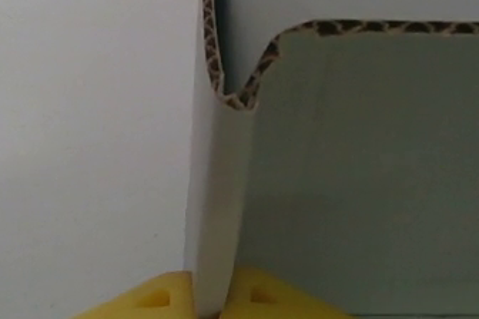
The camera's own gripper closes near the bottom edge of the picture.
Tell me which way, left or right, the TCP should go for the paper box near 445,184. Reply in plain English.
Horizontally, the paper box near 445,184 is offset from the gripper to the right.

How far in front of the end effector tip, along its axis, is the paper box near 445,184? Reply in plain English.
Only counting the approach direction, the paper box near 445,184 is forward of the fingertip plane by 0.8 in.

